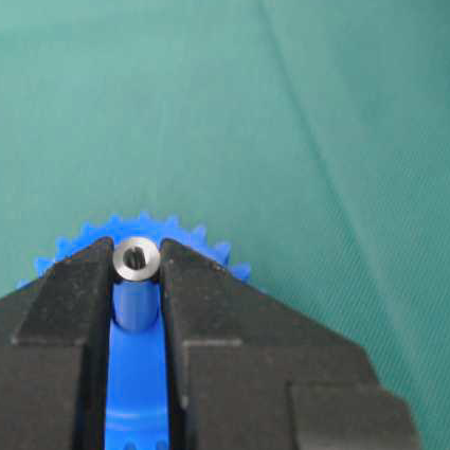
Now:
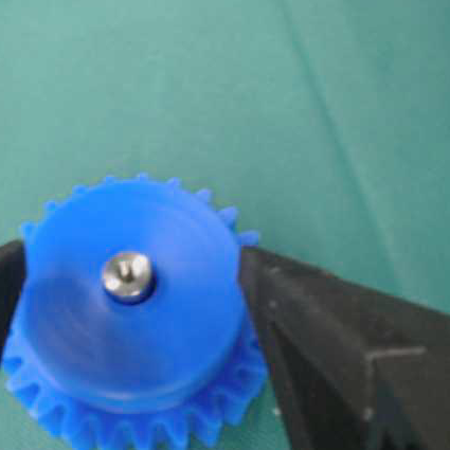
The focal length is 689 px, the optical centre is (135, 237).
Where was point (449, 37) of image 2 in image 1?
[433, 86]
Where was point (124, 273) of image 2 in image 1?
moved
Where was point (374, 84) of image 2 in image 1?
[363, 129]
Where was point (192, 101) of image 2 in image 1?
[193, 145]
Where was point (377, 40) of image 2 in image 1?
[366, 89]
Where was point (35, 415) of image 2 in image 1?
hidden
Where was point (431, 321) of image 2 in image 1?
on the gripper
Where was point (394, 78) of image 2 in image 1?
[382, 124]
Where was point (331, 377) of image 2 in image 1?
on the gripper
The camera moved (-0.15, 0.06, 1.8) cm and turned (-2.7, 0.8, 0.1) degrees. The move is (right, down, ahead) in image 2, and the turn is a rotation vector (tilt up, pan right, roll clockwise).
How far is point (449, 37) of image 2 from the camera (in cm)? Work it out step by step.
Same point in image 1: (433, 86)
Lens distortion: small
With the camera's turn undone = (433, 86) rotated by (2.7, -0.8, -0.1) degrees = (425, 52)
Parallax in x = 425 − 449 = -24 px
Pixels from centre = 425 − 135 = 290 px
Depth = (focal length × move right − pixels from centre × move ahead) ÷ parallax = (689 × (-0.15) − 290 × 1.8) ÷ (-24) = (-103.35 − 522) ÷ (-24) = -625.35 ÷ (-24) = 26.1 cm
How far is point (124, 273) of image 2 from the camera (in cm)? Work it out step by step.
Same point in image 1: it moved, so can't triangulate
Depth ≈ 16.7 cm
